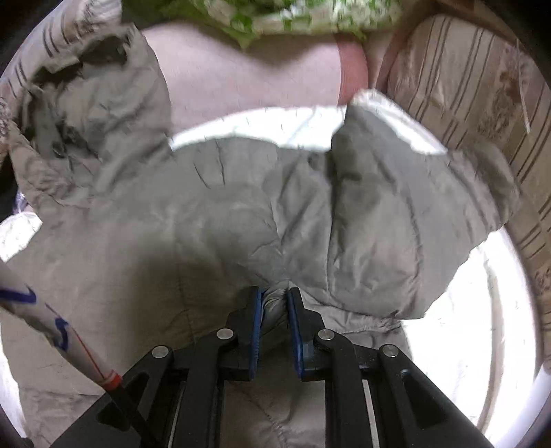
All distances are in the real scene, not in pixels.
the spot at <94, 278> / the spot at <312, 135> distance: 13.2 in
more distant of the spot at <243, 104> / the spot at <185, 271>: The spot at <243, 104>
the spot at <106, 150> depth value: 7.1 in
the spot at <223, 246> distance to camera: 6.6 in
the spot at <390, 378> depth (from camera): 2.0 in
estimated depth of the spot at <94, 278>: 6.2 in
